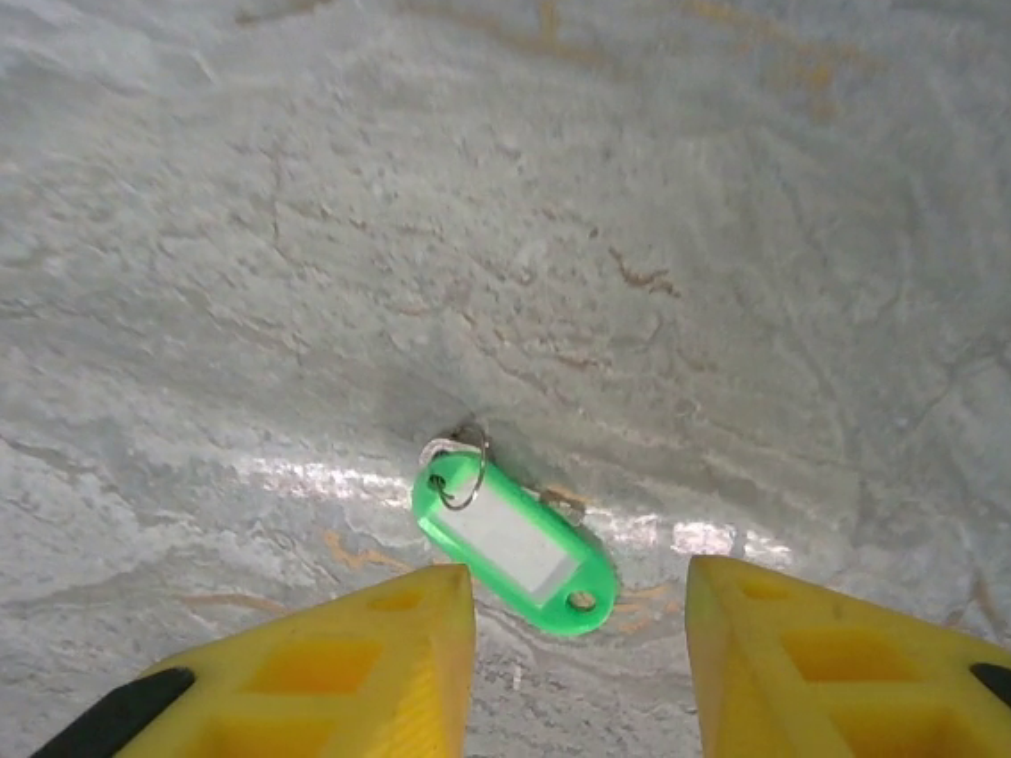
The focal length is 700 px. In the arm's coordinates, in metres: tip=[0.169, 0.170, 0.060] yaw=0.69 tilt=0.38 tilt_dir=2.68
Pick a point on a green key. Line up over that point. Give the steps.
Green key: at (514, 553)
Spot straight below the gripper: (617, 481)
Offset right in the image ≈ -0.022 m
Offset up in the image ≈ -0.016 m
Image right, in the arm's axes = (cos(yaw), sin(yaw)) = (cos(0.69), sin(0.69)) = (0.771, 0.637)
Image up, in the arm's axes = (-sin(yaw), cos(yaw)) = (-0.637, 0.771)
Move = offset right × image right + offset up × image up = -0.022 × (0.771, 0.637) + (-0.016) × (-0.637, 0.771) = (-0.007, -0.026) m
Target = tip + move = (0.169, 0.170) + (-0.007, -0.026) = (0.162, 0.144) m
Distance to move = √((-0.007)² + (-0.026)²) = 0.027 m
Lined up to begin with (within 0.02 m)? 0.027 ≥ 0.02, so no
